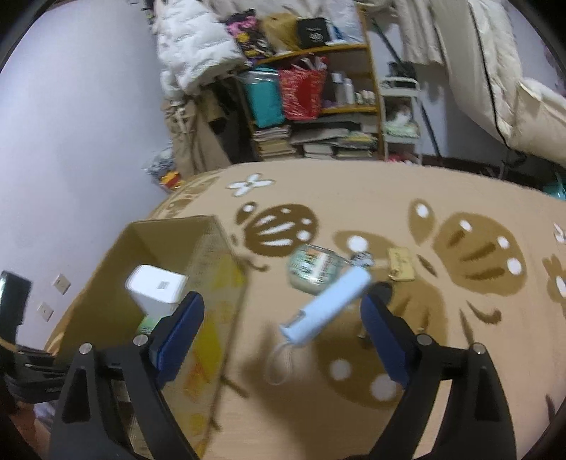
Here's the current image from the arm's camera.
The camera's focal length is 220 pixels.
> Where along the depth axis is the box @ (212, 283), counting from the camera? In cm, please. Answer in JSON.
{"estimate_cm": 19.2}
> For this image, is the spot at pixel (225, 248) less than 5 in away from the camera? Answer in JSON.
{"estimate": false}
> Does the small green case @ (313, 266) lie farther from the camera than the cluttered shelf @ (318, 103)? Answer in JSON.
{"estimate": false}
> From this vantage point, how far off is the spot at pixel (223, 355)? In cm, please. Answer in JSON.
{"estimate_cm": 19.8}
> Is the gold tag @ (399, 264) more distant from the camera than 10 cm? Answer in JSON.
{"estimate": true}
